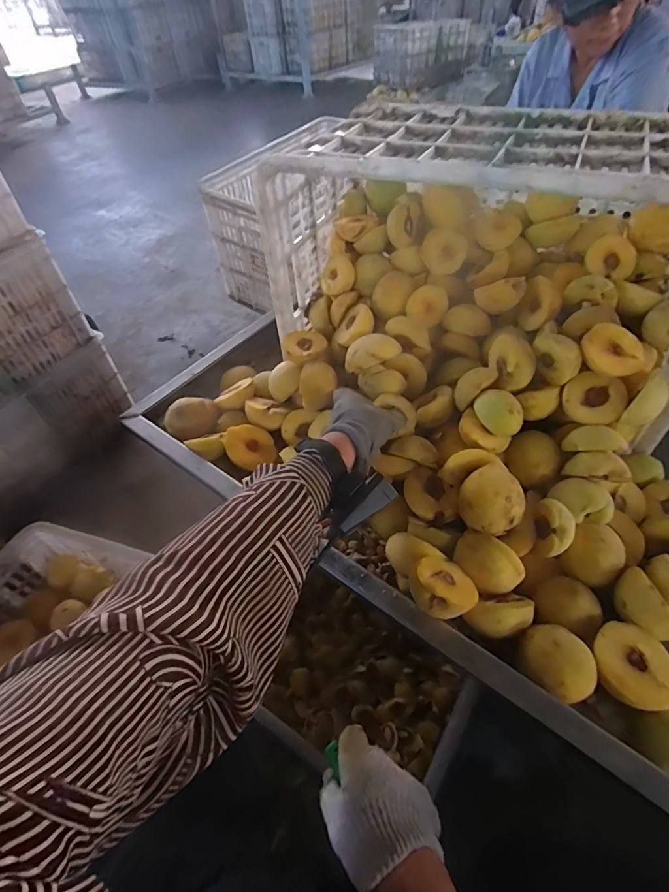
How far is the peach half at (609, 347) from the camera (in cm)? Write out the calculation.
Edges: (581, 350), (644, 350)
True size: about 7.5 cm
Apparent size = 644 - 581 = 63 px
Focal length: about 440 px
Depth = focal length * true size / apparent size = 440 * 7.5 / 63 = 52.4 cm
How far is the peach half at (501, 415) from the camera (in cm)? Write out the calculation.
Edges: (474, 412), (523, 412)
True size: about 5.9 cm
Apparent size = 523 - 474 = 49 px
Depth = focal length * true size / apparent size = 440 * 5.9 / 49 = 53.0 cm
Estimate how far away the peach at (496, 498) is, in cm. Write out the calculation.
Edges: (471, 473), (510, 530)
True size: about 7.7 cm
Apparent size = sqrt((510 - 471)^2 + (530 - 473)^2) = 69 px
Depth = focal length * true size / apparent size = 440 * 7.7 / 69 = 49.1 cm
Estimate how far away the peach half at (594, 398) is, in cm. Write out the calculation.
Edges: (560, 398), (628, 398)
True size: about 8.2 cm
Apparent size = 628 - 560 = 68 px
Depth = focal length * true size / apparent size = 440 * 8.2 / 68 = 53.1 cm
